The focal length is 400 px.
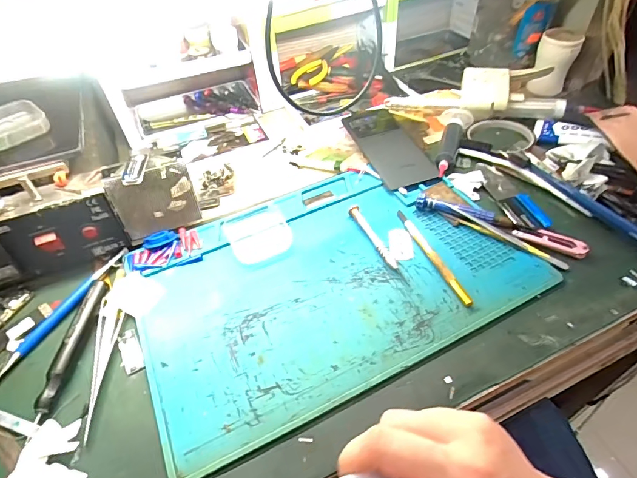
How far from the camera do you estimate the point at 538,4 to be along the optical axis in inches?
22.30

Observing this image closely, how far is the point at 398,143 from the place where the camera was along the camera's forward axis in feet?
1.771

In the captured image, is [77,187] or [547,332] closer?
[547,332]

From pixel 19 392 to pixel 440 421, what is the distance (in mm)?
338

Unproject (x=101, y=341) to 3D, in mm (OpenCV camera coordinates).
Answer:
(-196, 92, 362)

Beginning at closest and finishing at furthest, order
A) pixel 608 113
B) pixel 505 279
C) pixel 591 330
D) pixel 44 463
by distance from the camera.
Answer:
pixel 44 463, pixel 591 330, pixel 505 279, pixel 608 113

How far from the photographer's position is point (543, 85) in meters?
0.619

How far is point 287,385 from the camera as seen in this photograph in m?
0.329

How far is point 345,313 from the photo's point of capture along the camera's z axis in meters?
0.370

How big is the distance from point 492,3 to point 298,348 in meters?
0.574

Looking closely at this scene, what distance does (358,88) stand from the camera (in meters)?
0.628

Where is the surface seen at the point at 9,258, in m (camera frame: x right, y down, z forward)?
(-0.296, 0.019, 0.383)

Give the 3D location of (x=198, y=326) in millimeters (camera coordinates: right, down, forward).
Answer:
(-111, 81, 371)

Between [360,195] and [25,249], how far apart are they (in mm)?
345

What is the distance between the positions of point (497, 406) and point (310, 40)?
0.624m

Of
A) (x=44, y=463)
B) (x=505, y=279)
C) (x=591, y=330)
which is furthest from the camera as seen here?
(x=505, y=279)

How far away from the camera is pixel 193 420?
31.3cm

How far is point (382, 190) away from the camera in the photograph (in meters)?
0.477

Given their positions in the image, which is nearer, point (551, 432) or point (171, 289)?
point (171, 289)

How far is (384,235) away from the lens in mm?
427

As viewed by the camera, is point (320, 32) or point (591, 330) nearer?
point (591, 330)

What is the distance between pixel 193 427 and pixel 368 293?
7.38 inches

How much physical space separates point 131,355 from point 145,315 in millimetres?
39
